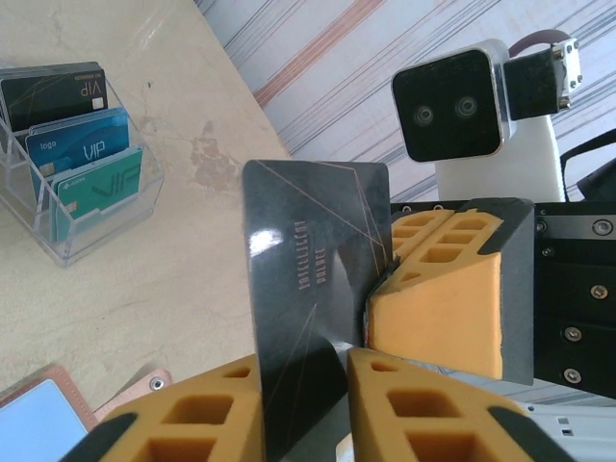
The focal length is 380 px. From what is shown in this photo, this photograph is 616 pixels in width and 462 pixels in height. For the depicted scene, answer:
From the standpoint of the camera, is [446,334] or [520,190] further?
[520,190]

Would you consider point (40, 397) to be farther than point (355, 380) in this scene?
Yes

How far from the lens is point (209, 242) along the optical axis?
16.22 inches

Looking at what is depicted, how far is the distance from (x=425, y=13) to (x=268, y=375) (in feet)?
2.093

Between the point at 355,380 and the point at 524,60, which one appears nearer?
the point at 355,380

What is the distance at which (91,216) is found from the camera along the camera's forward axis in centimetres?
27.9

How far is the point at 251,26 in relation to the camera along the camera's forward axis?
2.223ft

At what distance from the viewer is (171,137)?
44.0cm

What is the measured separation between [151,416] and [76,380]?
24.7 centimetres

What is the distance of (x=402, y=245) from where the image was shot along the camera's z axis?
0.124 meters

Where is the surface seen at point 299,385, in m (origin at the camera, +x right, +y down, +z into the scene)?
(-0.001, 0.033, 0.080)

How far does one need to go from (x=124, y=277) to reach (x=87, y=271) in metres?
0.030

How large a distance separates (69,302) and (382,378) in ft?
0.914

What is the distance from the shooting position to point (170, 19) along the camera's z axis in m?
0.552

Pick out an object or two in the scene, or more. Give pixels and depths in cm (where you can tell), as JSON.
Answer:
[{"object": "black credit card", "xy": [318, 279], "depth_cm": 8.3}, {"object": "clear upright stand", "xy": [88, 221]}]

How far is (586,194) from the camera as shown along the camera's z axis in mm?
191

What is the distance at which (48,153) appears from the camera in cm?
26.1

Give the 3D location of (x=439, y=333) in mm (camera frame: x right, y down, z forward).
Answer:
(36, 28, 99)
